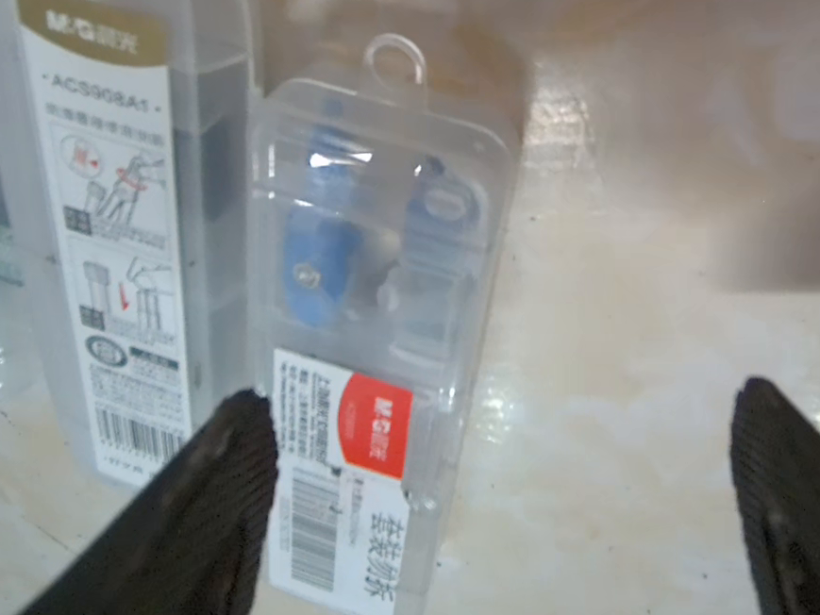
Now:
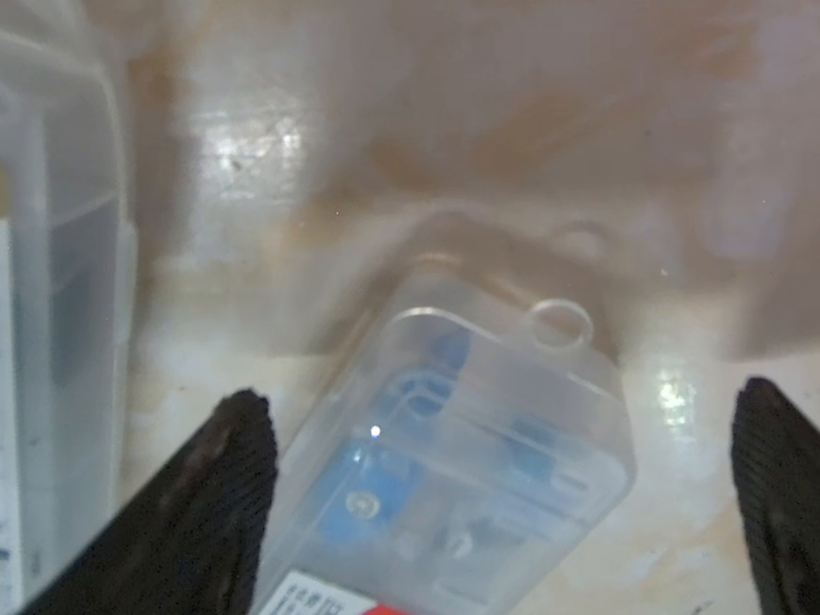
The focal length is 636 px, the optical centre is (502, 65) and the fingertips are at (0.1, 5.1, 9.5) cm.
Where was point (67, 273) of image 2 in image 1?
[210, 117]
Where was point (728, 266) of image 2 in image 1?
[804, 149]
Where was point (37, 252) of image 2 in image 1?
[188, 96]
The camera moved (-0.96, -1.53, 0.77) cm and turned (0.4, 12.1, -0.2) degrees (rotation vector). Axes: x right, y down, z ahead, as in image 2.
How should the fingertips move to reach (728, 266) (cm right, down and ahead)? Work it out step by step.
Same point in image 1: (804, 149)
Lens distortion: small
Corrected for the turn = (804, 149) rotated by (-0.4, -12.1, 0.2) degrees = (652, 148)
Shift in y = 148 - 266 = -118 px
Pixels from centre = 148 - 65 = 83 px
Depth = (focal length * move down - pixels from centre * move ahead) / shift = (636 * (-1.53) - 83 * 0.77) / (-118) = (-973.08 - 63.91) / (-118) = -1036.99 / (-118) = 8.8 cm
Right of the camera ≈ 3.1 cm
Down from the camera ≈ 2.6 cm
From the fingertips = (right, down, depth) - fingertips = (3.1, 2.6, 8.8) - (0.1, 5.1, 9.5) = (3.0, -2.5, -0.7) cm
Between the fingers? no
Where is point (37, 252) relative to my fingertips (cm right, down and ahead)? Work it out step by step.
Same point in image 1: (188, 96)
Lens distortion: small
Corrected for the turn = (188, 96) rotated by (-0.4, -12.1, 0.2) degrees = (-2, 104)
Shift in y = 104 - 252 = -148 px
Pixels from centre = 104 - 65 = 39 px
Depth = (focal length * move down - pixels from centre * move ahead) / shift = (636 * (-1.53) - 39 * 0.77) / (-148) = (-973.08 - 30.03) / (-148) = -1003.11 / (-148) = 6.8 cm
Right of the camera = (x - centre x) * depth / focal length = (37 - 502) * 6.8 / 636 = -5.0 cm
Down from the camera = (y - centre y) * depth / focal length = (252 - 65) * 6.8 / 636 = 2.0 cm
From the fingertips = (right, down, depth) - fingertips = (-5.0, 2.0, 6.8) - (0.1, 5.1, 9.5) = (-5.1, -3.1, -2.7) cm
Between the fingers? no
